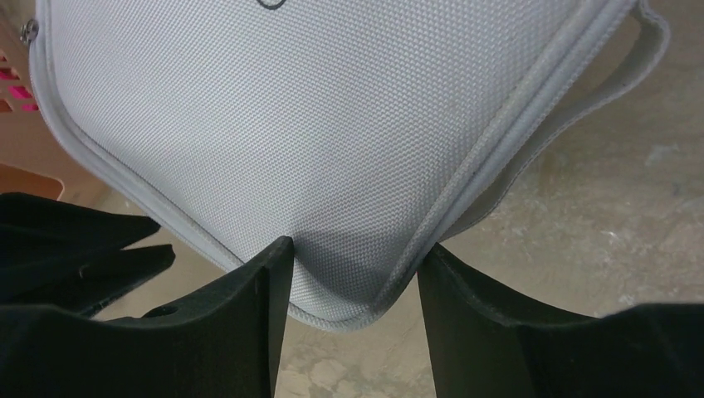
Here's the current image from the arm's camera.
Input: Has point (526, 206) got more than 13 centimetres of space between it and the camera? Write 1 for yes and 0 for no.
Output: 1
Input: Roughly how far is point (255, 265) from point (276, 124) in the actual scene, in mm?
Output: 54
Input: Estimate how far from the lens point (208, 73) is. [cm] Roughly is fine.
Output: 14
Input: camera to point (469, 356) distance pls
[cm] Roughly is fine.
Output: 8
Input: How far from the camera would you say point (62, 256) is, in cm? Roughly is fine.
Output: 18
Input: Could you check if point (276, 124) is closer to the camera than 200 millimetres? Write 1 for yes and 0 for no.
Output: 1
